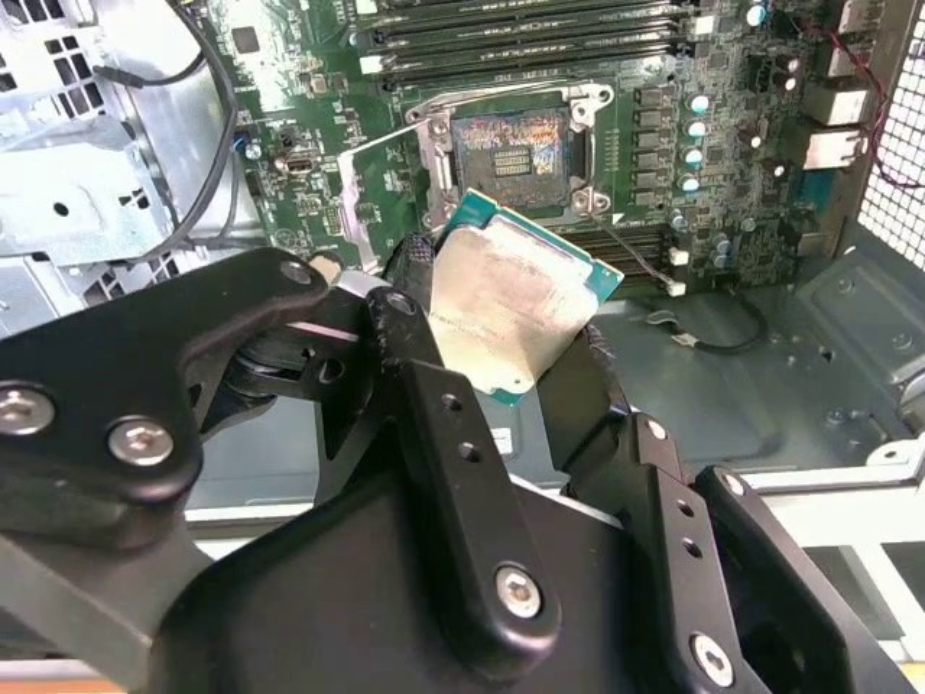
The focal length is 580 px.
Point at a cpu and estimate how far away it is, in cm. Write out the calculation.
Pixel: (493, 284)
Edge pixels: (432, 263), (570, 342)
Apparent size = sqrt((570 - 432)^2 + (342 - 263)^2) = 159 px
Actual size ≈ 4.1 cm
Depth = focal length * actual size / apparent size = 580 * 4.1 / 159 = 15.0 cm
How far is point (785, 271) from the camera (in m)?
0.333
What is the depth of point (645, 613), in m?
0.073
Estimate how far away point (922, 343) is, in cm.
22.1
